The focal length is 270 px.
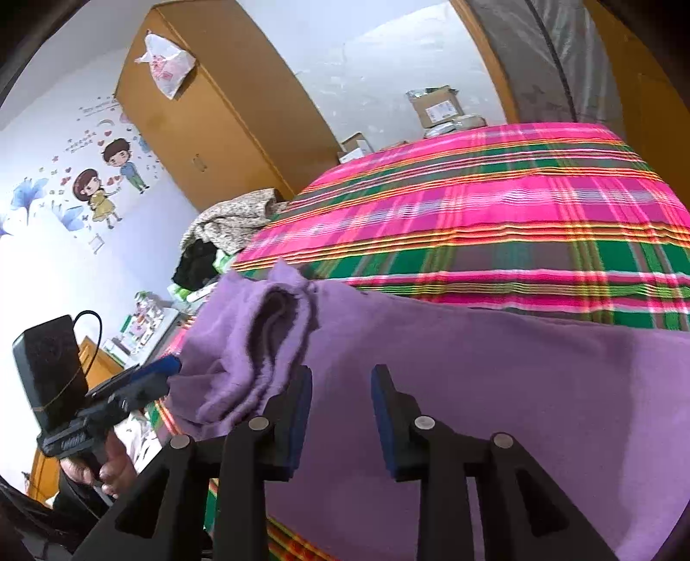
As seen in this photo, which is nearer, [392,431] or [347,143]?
[392,431]

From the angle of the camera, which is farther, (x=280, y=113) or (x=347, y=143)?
(x=347, y=143)

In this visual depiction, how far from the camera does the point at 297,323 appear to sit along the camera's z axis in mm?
228

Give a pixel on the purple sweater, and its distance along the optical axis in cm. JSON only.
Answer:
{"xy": [496, 388], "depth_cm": 11.8}

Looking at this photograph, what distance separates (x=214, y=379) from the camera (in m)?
0.226

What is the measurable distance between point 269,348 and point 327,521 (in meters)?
0.148

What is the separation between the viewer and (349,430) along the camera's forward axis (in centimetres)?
15.0

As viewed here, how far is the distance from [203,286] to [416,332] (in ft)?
3.366

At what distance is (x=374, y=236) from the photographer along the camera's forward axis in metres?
0.311

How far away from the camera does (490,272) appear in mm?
186

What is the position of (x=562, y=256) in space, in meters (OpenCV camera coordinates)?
(0.174, -0.036, 0.153)

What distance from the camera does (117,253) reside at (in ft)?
3.632

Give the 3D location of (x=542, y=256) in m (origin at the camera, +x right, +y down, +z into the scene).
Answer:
(0.161, -0.037, 0.166)

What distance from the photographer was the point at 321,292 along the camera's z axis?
24.5 centimetres

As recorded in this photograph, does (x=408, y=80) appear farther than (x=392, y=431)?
Yes

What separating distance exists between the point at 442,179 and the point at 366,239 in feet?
0.503

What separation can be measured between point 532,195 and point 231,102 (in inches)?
45.69

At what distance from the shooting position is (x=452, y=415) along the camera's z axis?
0.123m
